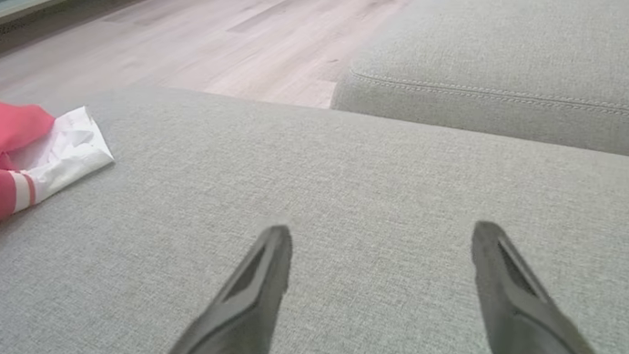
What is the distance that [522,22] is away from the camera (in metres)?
0.537

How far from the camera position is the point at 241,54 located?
64.70 inches

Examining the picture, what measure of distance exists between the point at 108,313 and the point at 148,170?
13.4 centimetres

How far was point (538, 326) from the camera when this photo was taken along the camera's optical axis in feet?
0.236

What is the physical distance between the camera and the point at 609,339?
0.167 metres

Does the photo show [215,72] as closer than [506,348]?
No

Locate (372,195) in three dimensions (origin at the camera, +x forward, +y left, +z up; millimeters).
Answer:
(276, -36, -11)

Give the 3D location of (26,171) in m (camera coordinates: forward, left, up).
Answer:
(0.332, 0.196, 0.003)

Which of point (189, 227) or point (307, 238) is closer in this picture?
point (307, 238)

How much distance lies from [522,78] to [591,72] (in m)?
0.070

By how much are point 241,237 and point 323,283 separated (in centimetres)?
6.3

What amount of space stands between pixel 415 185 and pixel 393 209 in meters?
0.030

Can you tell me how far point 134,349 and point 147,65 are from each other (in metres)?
1.598

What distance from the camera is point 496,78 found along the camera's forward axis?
47.6 cm

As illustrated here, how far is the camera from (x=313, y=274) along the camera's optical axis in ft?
0.748

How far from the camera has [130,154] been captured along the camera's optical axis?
1.224ft

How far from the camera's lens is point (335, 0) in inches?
81.29

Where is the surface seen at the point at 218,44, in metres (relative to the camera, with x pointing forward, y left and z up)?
(1.756, 0.353, 0.492)

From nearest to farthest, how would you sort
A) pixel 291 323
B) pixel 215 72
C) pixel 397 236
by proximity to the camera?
pixel 291 323
pixel 397 236
pixel 215 72

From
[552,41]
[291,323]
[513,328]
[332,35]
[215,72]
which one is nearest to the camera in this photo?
[513,328]

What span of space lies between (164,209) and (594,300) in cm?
25.1

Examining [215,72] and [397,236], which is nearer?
[397,236]

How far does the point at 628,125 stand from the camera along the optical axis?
1.328 feet
